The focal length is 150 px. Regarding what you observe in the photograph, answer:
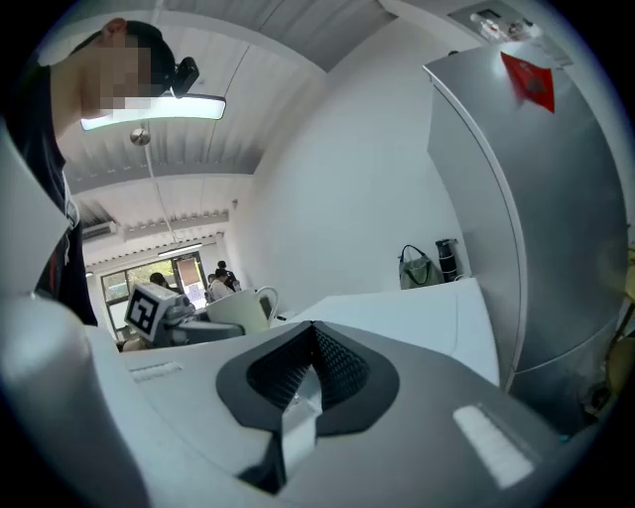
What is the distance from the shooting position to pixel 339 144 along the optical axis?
3.393ft

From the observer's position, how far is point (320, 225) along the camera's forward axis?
1347mm

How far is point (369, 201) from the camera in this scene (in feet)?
3.236

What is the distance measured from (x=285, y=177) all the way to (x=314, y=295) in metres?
1.347

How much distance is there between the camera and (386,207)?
2.994 ft

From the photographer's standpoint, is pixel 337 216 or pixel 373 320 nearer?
pixel 373 320

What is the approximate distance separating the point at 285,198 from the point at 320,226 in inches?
23.74

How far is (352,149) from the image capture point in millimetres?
977

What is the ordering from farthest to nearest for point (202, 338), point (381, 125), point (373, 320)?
1. point (381, 125)
2. point (373, 320)
3. point (202, 338)

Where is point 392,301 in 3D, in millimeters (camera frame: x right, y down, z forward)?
(169, 117, 306)

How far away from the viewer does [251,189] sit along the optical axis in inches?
85.97

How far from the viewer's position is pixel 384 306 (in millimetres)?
299

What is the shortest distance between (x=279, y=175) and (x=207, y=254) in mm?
3269

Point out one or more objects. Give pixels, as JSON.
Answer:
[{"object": "cup", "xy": [239, 311]}]

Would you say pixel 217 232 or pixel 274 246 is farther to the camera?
pixel 217 232

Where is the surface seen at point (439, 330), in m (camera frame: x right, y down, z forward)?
(0.164, 0.110, 0.154)

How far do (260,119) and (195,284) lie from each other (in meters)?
4.038

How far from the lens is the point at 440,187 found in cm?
66.2
